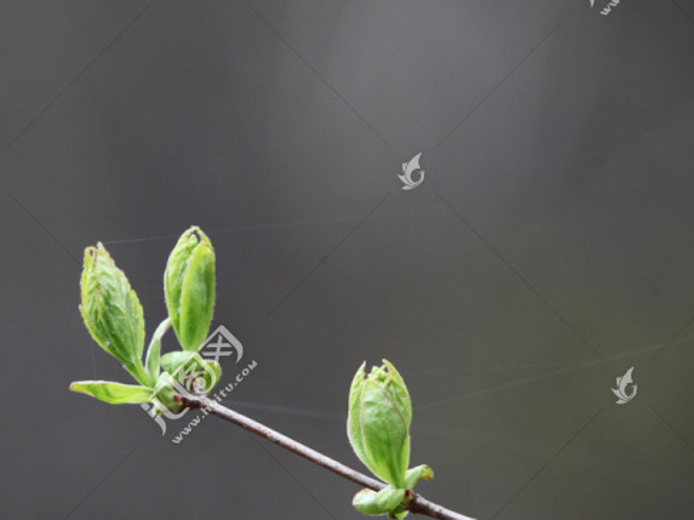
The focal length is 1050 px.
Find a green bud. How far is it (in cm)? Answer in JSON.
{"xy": [113, 310], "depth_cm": 16.5}
